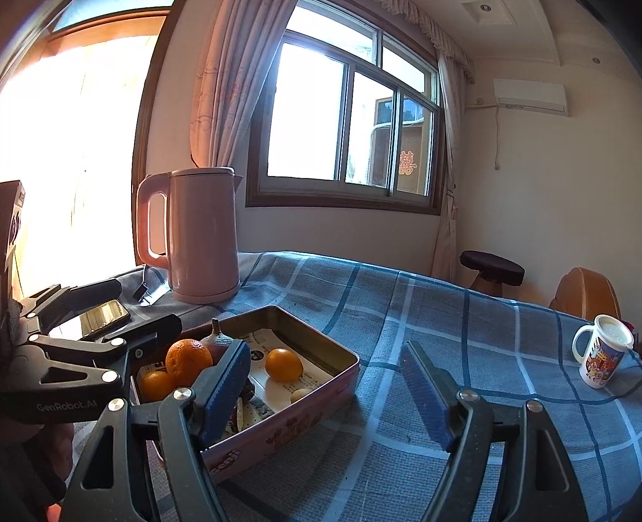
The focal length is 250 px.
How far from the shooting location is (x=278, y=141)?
4.032ft

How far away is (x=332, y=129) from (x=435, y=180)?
3.887 ft

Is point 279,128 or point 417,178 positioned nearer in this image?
point 279,128

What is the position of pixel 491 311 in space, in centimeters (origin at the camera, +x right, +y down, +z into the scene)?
(28.8, 8.2, 34.6)

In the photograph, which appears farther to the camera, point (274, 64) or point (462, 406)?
point (274, 64)

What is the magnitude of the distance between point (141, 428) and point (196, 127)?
1.11m

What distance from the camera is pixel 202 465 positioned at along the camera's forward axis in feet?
0.15

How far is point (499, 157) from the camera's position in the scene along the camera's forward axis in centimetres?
181.9

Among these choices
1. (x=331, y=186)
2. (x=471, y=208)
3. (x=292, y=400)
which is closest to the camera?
(x=292, y=400)

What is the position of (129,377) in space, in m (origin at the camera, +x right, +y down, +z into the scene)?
(-0.083, 0.048, 0.075)

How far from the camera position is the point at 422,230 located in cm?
208.3

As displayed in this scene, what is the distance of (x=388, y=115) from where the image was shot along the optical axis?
1.65 metres

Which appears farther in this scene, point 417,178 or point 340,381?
point 417,178

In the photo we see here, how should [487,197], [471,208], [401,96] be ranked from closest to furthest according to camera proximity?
[401,96] → [487,197] → [471,208]

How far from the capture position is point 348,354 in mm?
239

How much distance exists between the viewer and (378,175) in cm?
176.7

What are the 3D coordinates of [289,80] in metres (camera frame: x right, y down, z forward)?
(-0.180, -1.020, 1.133)

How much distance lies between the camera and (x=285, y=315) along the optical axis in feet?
1.00

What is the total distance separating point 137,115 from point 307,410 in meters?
1.20

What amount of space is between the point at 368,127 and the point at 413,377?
5.936 feet

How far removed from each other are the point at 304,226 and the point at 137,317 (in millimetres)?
1115

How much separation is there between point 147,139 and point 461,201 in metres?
2.61

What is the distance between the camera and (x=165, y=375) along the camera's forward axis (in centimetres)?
18.2
